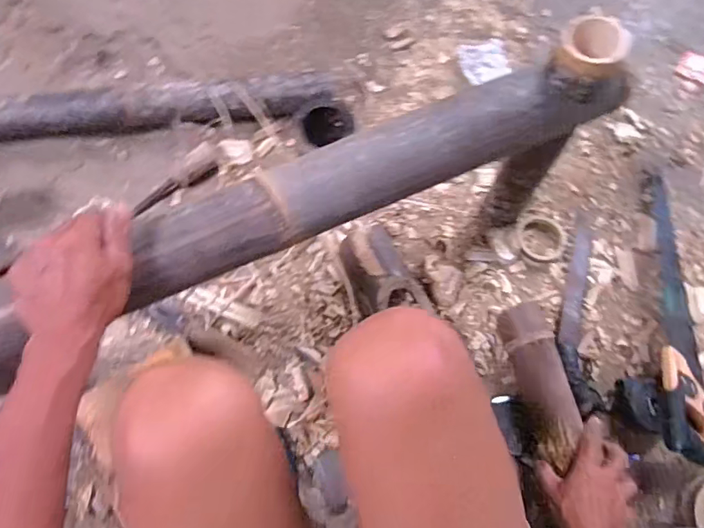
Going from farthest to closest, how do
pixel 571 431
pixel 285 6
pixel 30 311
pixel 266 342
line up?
1. pixel 285 6
2. pixel 266 342
3. pixel 571 431
4. pixel 30 311

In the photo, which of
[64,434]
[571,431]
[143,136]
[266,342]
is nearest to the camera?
[64,434]

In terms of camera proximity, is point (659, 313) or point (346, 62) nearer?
point (659, 313)

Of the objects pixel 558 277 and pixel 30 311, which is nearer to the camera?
pixel 30 311

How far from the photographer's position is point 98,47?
3.132ft

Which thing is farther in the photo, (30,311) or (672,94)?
(672,94)

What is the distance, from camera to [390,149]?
51.3 centimetres

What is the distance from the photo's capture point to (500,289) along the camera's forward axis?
2.588 feet

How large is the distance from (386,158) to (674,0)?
77.1 cm

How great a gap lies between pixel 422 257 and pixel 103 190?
0.541 metres

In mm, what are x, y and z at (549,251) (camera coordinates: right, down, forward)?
(324, -21, 813)

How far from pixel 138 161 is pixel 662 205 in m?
0.890

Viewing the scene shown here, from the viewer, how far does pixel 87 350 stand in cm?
42.5

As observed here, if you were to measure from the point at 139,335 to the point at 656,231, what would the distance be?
0.847 metres

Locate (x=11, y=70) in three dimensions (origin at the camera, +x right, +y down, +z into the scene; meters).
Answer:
(-0.608, -0.345, 0.885)

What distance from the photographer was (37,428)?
1.238 feet

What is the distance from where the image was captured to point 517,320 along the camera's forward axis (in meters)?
0.723

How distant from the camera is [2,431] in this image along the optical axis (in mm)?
367

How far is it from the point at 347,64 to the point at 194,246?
1.833 ft

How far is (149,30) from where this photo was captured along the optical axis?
896 mm

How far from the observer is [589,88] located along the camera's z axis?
0.527 metres

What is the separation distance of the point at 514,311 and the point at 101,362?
0.627m

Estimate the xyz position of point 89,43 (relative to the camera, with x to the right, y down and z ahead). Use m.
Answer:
(-0.501, -0.420, 0.946)
